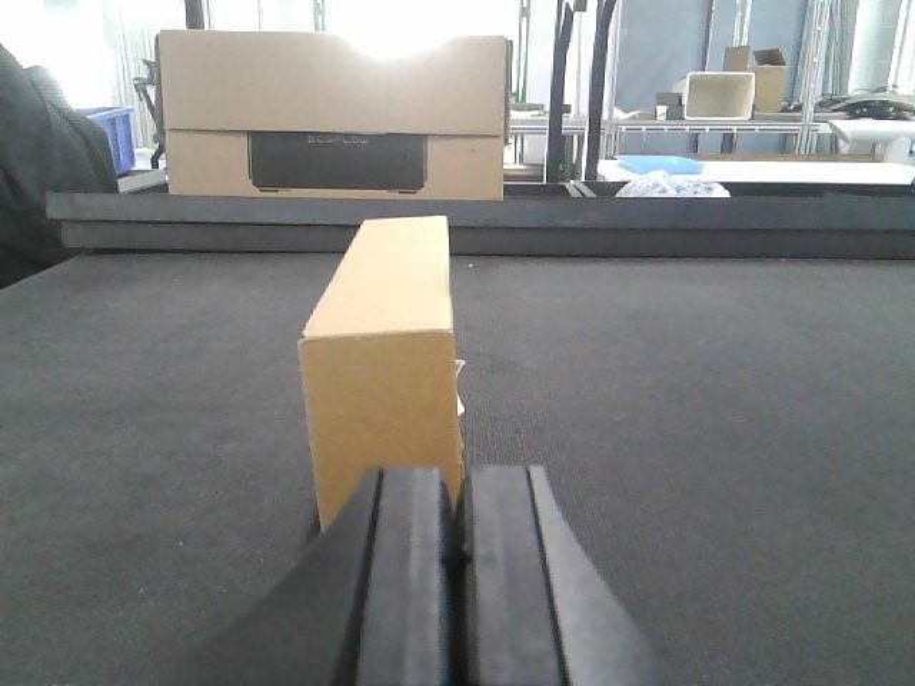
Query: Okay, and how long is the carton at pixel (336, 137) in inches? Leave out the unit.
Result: 18.2
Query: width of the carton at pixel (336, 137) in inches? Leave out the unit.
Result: 8.4
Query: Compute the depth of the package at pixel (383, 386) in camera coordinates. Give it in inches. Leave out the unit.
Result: 11.3
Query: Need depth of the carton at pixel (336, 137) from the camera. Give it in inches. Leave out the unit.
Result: 38.4
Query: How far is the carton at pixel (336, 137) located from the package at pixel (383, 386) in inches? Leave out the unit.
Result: 29.5
